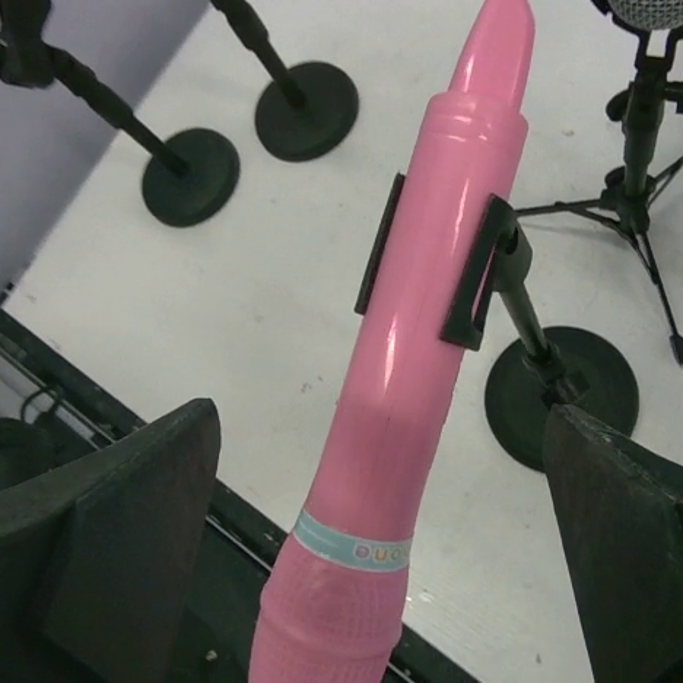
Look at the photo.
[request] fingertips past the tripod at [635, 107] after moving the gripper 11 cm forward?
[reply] No.
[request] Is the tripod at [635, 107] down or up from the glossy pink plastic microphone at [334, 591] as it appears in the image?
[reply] up
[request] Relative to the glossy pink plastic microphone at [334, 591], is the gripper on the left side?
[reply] No.
